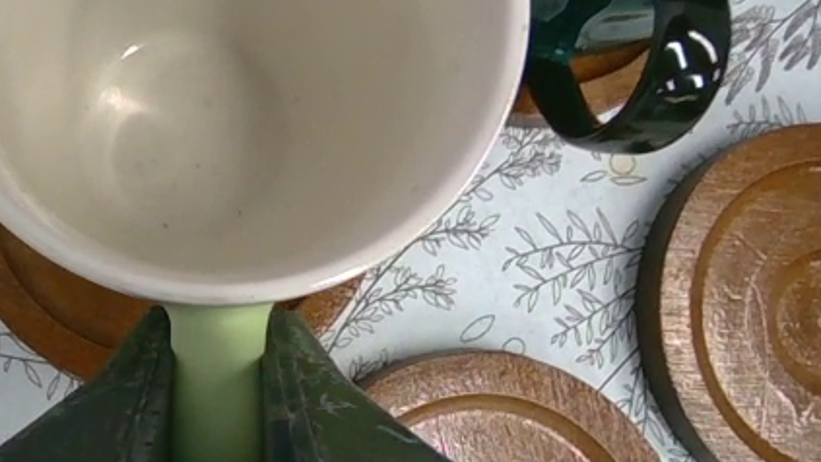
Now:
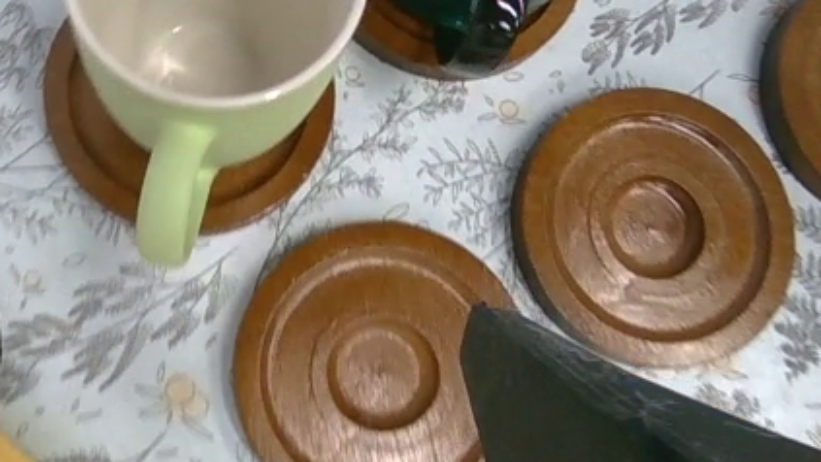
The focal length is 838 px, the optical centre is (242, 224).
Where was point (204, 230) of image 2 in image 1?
hidden
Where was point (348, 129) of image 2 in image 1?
hidden
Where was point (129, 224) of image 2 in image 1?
hidden
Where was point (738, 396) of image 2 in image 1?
out of view
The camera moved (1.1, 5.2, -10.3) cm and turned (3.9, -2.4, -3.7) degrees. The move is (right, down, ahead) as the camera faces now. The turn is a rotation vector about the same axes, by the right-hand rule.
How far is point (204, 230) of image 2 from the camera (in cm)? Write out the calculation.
Match in image 1: hidden, so can't triangulate
Estimated depth ≈ 30.5 cm
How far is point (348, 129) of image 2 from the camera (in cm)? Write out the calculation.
Match in image 1: hidden, so can't triangulate
Estimated depth ≈ 32.7 cm
